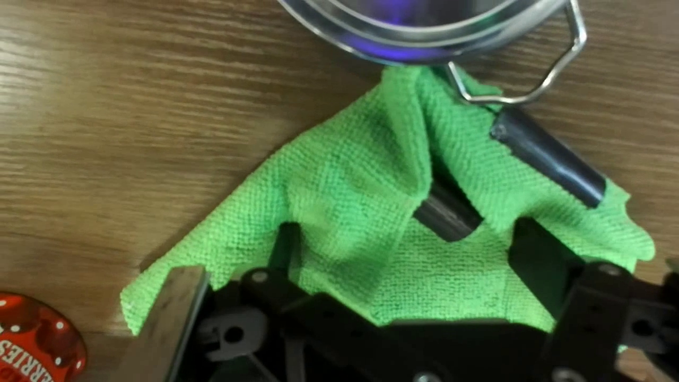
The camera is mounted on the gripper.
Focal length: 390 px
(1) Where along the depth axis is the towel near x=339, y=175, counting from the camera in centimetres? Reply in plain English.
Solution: Somewhere near 14.0 cm.
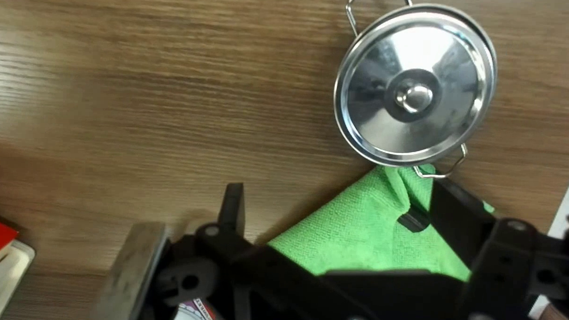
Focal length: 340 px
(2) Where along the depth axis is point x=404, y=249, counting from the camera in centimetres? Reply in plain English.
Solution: Somewhere near 30.3 cm.
